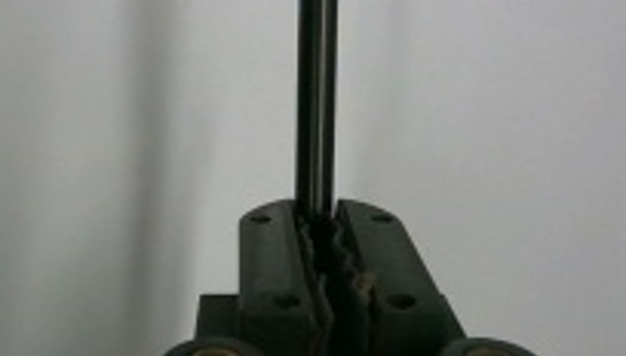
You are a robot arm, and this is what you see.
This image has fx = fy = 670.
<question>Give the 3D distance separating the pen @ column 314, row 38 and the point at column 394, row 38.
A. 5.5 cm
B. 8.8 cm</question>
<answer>B.</answer>
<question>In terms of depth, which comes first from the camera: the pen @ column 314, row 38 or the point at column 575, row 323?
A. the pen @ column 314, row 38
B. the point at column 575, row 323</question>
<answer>A.</answer>
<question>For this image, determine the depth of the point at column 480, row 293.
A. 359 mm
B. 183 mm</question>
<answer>B.</answer>
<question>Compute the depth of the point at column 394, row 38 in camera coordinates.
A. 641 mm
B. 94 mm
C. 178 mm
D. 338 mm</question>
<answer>C.</answer>
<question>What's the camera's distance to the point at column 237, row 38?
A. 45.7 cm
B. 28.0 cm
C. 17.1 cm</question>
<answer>C.</answer>
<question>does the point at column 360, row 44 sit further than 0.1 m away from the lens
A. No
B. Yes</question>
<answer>B.</answer>
